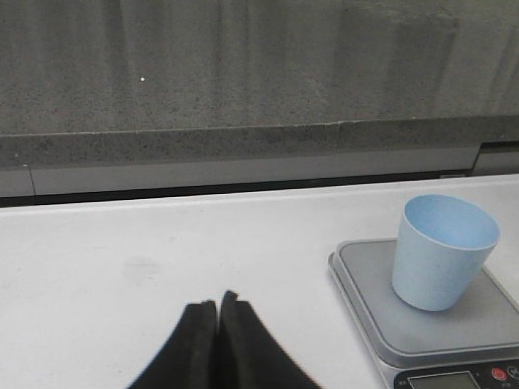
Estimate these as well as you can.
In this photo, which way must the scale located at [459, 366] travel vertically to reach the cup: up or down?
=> up
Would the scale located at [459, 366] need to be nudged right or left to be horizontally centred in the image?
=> left
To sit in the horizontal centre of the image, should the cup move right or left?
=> left
